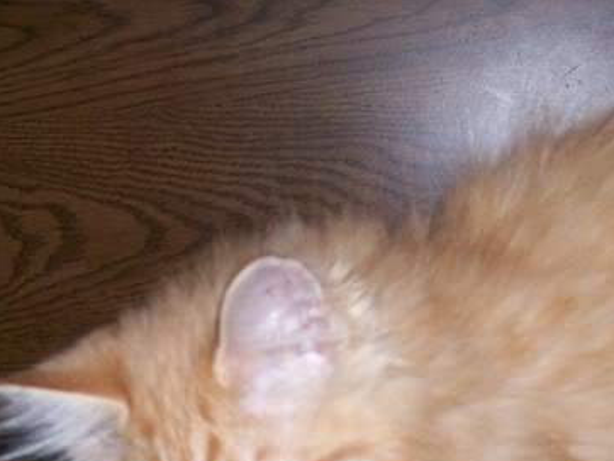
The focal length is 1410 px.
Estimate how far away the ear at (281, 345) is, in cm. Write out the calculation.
Edge pixels: (273, 256), (273, 415)
True size ≈ 5.5 cm
Apparent size = 415 − 256 = 159 px
Depth = focal length × true size / apparent size = 1410 × 5.5 / 159 = 48.8 cm
